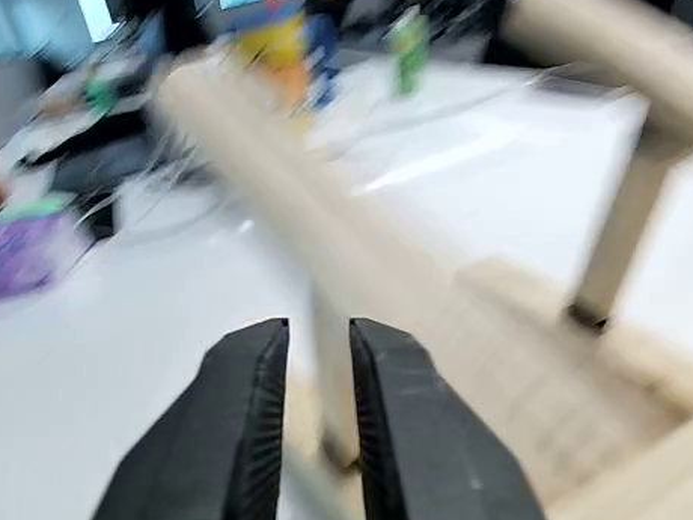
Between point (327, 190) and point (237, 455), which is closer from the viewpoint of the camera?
point (237, 455)

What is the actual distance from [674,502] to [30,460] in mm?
345

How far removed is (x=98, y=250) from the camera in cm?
58.5

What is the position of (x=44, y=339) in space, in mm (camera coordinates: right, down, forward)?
(-289, 76, 412)

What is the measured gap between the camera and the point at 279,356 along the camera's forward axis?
80 millimetres

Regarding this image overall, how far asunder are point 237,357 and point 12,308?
542 millimetres

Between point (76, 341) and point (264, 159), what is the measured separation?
357 mm

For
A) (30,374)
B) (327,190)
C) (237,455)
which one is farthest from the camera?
(30,374)

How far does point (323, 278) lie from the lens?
0.120 metres

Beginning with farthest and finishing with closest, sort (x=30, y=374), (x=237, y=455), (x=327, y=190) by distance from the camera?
(x=30, y=374)
(x=327, y=190)
(x=237, y=455)

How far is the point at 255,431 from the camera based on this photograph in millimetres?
60

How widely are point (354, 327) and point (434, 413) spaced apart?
24 mm

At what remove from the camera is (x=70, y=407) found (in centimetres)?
32.2

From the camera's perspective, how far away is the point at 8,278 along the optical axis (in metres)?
0.506

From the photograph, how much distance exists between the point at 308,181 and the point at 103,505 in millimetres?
107

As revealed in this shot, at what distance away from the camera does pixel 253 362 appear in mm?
72

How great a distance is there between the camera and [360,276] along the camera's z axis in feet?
0.401

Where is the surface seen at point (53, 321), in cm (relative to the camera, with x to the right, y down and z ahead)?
(-30.0, 6.3, 44.3)

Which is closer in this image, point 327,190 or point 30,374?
point 327,190

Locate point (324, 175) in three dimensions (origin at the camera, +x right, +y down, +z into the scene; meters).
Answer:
(-0.007, -0.026, 0.144)

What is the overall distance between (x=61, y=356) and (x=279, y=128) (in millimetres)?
347

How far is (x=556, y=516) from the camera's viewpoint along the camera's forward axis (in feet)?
0.313
